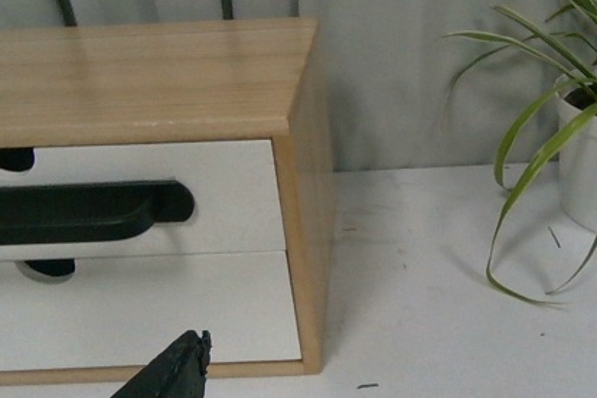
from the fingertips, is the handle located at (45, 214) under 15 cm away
no
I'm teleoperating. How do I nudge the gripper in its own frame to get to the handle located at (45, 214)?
19.7 cm left, 10.1 cm down, 20.8 cm forward
